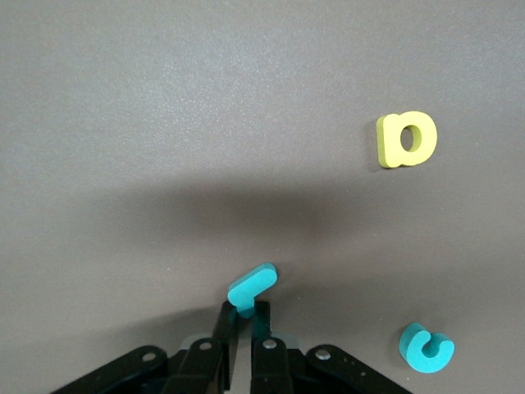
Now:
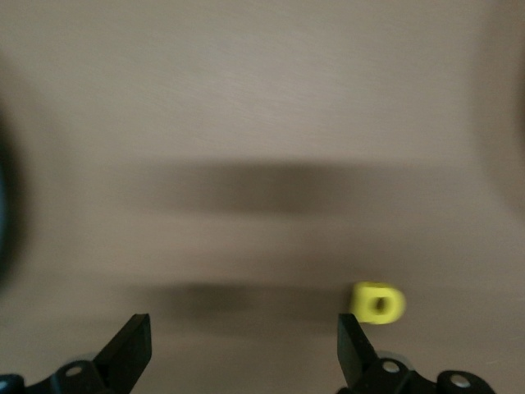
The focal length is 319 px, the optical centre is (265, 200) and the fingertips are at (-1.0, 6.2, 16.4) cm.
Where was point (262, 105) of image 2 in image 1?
out of view
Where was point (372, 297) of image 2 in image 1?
[400, 127]
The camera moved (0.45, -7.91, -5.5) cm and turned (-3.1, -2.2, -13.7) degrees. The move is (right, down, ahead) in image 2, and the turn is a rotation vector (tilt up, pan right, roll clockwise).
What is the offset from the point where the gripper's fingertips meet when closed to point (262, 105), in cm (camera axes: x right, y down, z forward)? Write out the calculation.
In image 1: out of view, so can't triangulate
Depth ≈ 17.5 cm
Right of the camera = (x - centre x) · depth / focal length = (262 - 265) · 17.5 / 319 = -0.2 cm
Down from the camera = (y - centre y) · depth / focal length = (105 - 200) · 17.5 / 319 = -5.2 cm
Offset = (right, down, depth) - fingertips = (-0.2, -5.2, 17.5) - (-1.0, 6.2, 16.4) = (0.8, -11.4, 1.1) cm
Is that point where the fingertips would close? no
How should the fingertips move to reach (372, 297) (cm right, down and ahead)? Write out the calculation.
In image 1: (400, 127)
Lens distortion: small
Without the rotation = (400, 127) rotated by (3.1, 2.2, 13.7) degrees = (432, 144)
Shift in y = 144 - 297 = -153 px
Pixels from centre = 144 - 200 = -56 px
Depth = (focal length · move down - pixels from centre · move ahead) / shift = (319 · (-7.91) - (-56) · (-5.5)) / (-153) = (-2523.29 - 308) / (-153) = -2831.29 / (-153) = 18.5 cm
Right of the camera = (x - centre x) · depth / focal length = (372 - 265) · 18.5 / 319 = 6.2 cm
Down from the camera = (y - centre y) · depth / focal length = (297 - 200) · 18.5 / 319 = 5.6 cm
Offset = (right, down, depth) - fingertips = (6.2, 5.6, 18.5) - (-1.0, 6.2, 16.4) = (7.2, -0.6, 2.1) cm
Is that point where the fingertips would close? no
